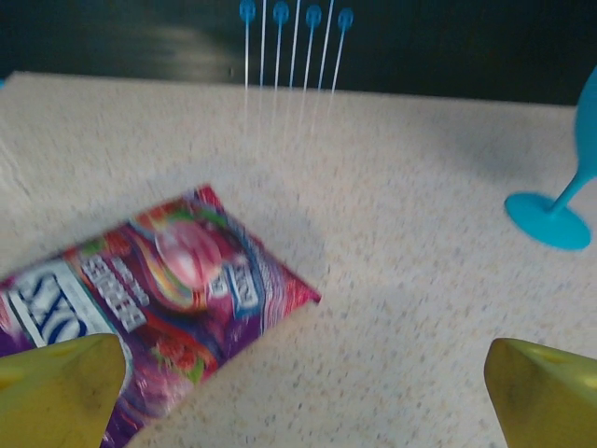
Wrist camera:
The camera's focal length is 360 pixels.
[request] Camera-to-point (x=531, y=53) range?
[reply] 462 mm
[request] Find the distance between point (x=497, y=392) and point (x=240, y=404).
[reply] 142 mm
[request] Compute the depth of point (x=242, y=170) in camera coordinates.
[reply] 334 mm
